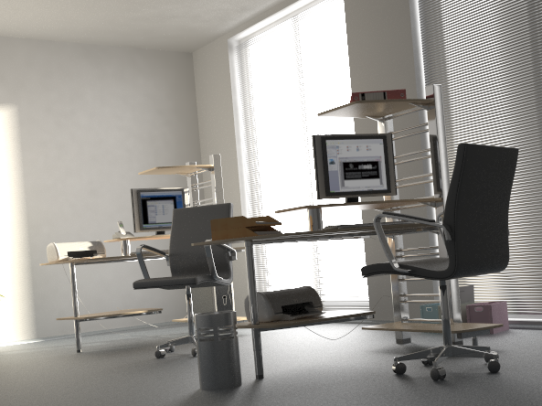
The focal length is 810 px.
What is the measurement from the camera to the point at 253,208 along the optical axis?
8.56 m

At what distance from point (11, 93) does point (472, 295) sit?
16.5ft

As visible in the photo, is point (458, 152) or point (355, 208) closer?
point (458, 152)

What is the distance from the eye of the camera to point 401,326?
15.8ft

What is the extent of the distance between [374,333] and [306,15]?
10.3 feet

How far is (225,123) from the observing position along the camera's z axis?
872 cm

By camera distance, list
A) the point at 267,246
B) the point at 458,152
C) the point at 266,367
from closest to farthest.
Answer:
the point at 458,152 < the point at 266,367 < the point at 267,246

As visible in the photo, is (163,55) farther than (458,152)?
Yes

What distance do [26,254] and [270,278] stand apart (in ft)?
7.91

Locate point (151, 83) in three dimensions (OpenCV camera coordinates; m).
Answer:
(-1.29, -1.28, 9.00)

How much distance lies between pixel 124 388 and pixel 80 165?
457cm

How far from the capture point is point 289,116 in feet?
26.3

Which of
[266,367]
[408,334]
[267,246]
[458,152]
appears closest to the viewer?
[458,152]

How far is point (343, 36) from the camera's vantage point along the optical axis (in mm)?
7234

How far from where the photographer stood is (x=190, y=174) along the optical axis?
7.55 m

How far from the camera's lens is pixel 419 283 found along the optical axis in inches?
244

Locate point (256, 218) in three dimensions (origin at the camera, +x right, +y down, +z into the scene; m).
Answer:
(-0.08, 0.08, 4.48)

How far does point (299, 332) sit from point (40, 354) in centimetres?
210

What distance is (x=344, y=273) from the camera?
7.13 meters

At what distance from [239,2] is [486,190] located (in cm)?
450

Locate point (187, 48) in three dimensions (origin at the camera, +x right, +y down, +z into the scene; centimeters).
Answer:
(-90, -169, 909)

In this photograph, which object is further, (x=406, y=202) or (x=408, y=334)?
(x=408, y=334)

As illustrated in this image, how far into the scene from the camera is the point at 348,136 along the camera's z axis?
478 cm
